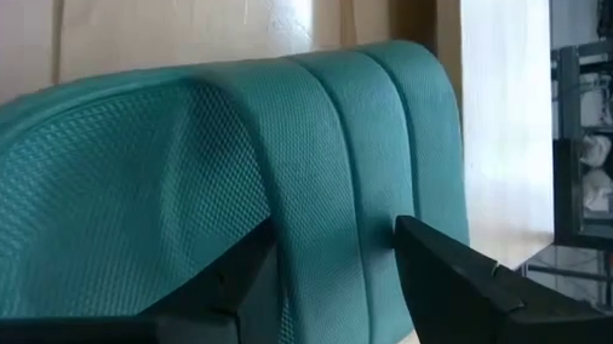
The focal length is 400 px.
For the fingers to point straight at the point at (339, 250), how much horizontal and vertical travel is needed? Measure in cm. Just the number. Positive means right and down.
(-0.4, 0.0)

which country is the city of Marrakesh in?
Marrakesh is in Morocco.

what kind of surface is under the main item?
It's a pale, light wood-coloured surface.

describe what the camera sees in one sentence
A black two-fingered gripper is positioned around the thick, ridged edge of a teal item with a textured surface, with a dark rack visible off to the right.

